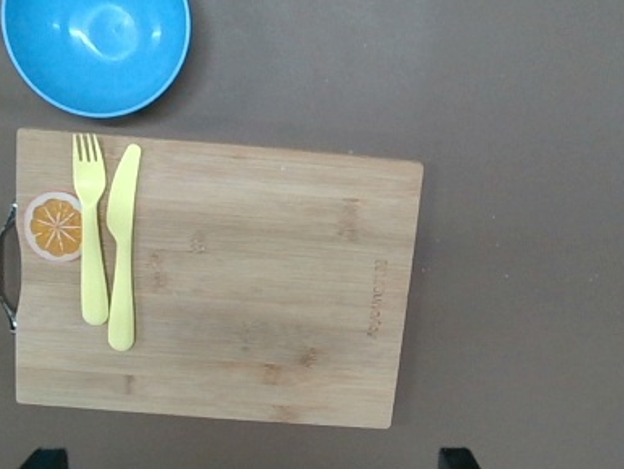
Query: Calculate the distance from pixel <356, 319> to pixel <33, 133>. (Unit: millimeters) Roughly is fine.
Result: 304 mm
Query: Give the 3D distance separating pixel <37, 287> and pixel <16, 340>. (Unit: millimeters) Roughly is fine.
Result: 51 mm
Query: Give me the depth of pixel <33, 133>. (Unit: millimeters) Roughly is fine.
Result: 489 mm
